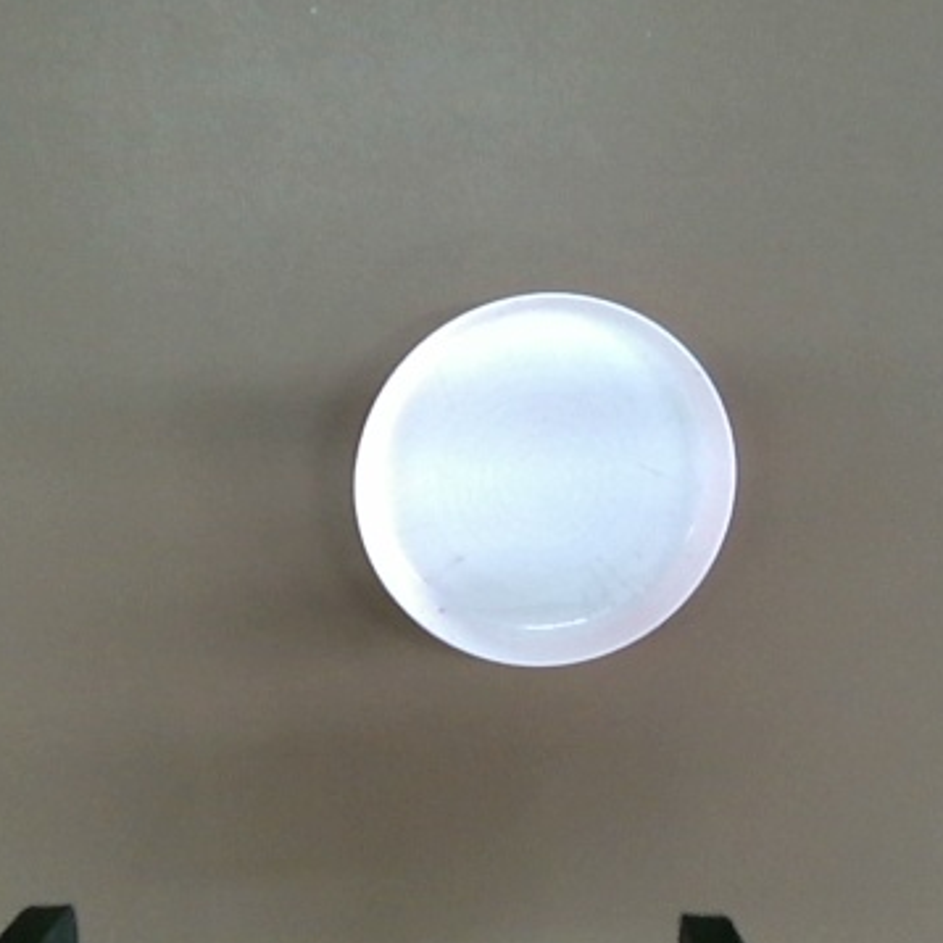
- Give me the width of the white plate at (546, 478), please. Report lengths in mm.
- Roughly 187 millimeters.
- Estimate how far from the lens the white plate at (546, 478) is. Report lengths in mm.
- Its depth is about 510 millimeters.
